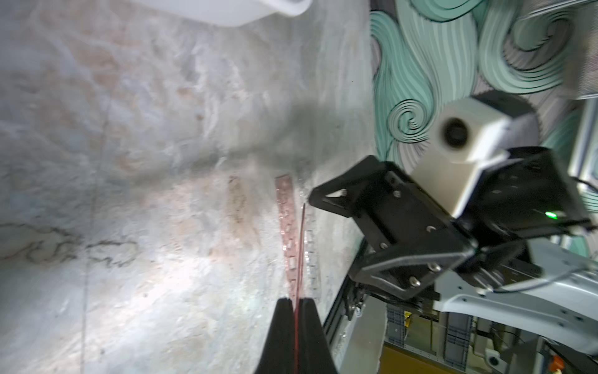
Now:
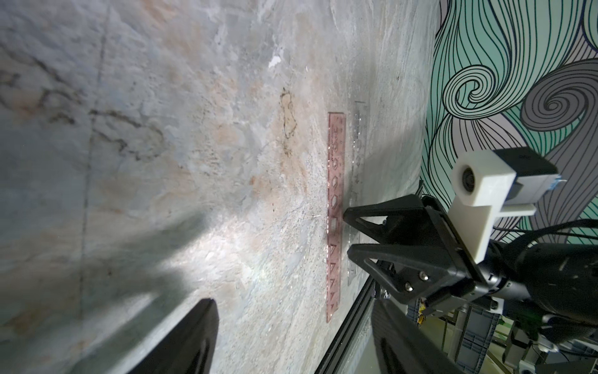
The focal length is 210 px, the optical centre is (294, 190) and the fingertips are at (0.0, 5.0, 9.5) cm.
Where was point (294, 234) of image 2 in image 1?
[253, 282]
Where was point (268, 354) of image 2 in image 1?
out of view
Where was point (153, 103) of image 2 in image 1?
[129, 225]
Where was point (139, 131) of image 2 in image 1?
[120, 247]
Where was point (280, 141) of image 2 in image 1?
[232, 215]
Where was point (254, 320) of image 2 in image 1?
[223, 362]
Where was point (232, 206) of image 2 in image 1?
[195, 276]
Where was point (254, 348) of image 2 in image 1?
out of view
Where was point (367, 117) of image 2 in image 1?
[311, 168]
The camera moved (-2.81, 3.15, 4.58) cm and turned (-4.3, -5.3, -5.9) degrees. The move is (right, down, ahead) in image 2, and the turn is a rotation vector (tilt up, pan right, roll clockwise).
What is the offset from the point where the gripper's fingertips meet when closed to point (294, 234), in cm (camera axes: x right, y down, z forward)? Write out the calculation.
In image 1: (253, 282)
Lens distortion: small
With the camera's turn undone = (253, 282) rotated by (4.3, 5.3, 5.9) degrees = (266, 259)
Disparity in x = 266 - 294 = -28 px
Pixels from centre = 266 - 294 = -28 px
Depth = (focal length × move right - pixels from centre × move ahead) / disparity = (210 × (-2.81) - (-28) × 4.58) / (-28) = (-590.1 - (-128.24)) / (-28) = -461.86 / (-28) = 16.5 cm
Right of the camera ≈ 0.0 cm
Down from the camera ≈ 3.3 cm
Offset = (right, down, depth) - fingertips = (0.0, 3.3, 16.5) - (0.0, 5.0, 9.5) = (0.0, -1.7, 7.0) cm
If I closed now, would that point be between the fingertips? no
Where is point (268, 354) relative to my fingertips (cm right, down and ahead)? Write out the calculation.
In image 1: out of view, so can't triangulate
Depth by eye ≈ 16.2 cm
Right of the camera ≈ -2.1 cm
Down from the camera ≈ 11.9 cm
Offset = (right, down, depth) - fingertips = (-2.1, 11.9, 16.2) - (0.0, 5.0, 9.5) = (-2.1, 6.9, 6.7) cm
If I closed now, would that point be between the fingertips? no
